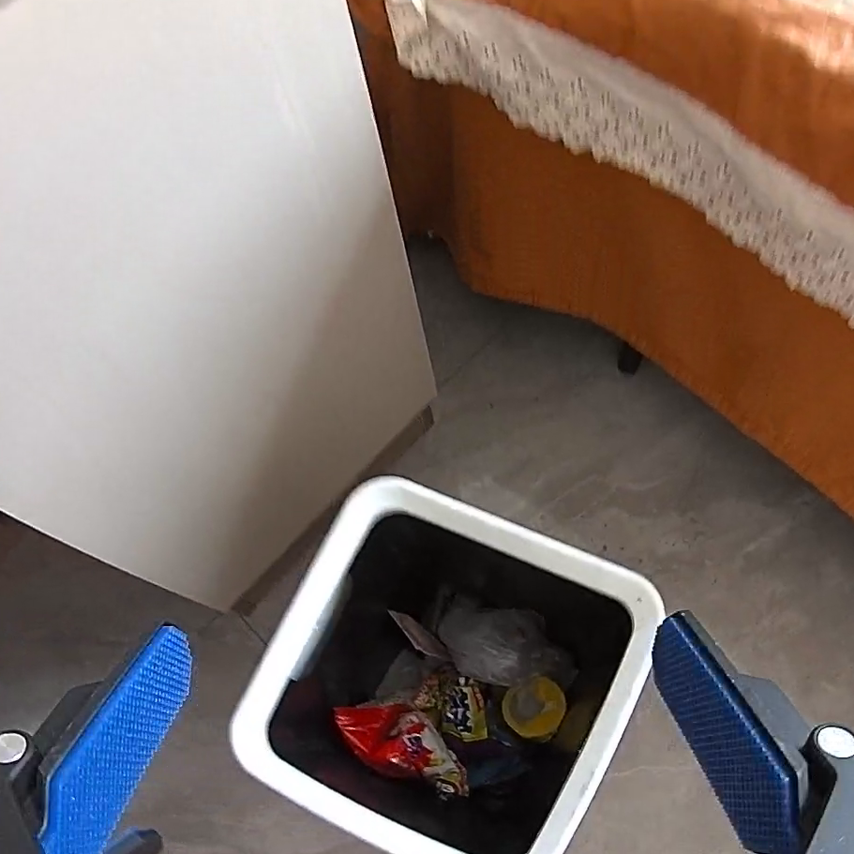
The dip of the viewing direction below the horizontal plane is 61 degrees.
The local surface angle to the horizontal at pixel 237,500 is 90 degrees.
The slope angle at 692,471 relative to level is 0 degrees.
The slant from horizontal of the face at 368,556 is 88 degrees.
